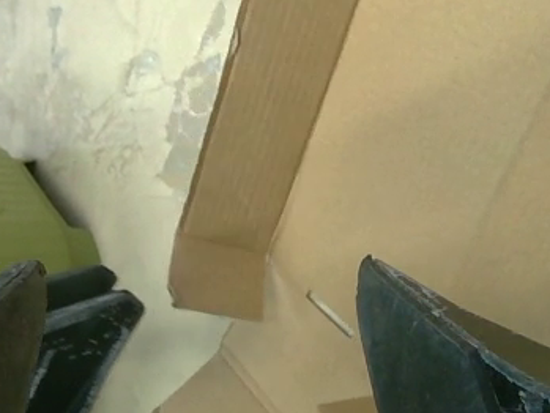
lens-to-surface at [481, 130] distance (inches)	8.8
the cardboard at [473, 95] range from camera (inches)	8.8
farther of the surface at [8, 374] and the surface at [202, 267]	surface at [202, 267]
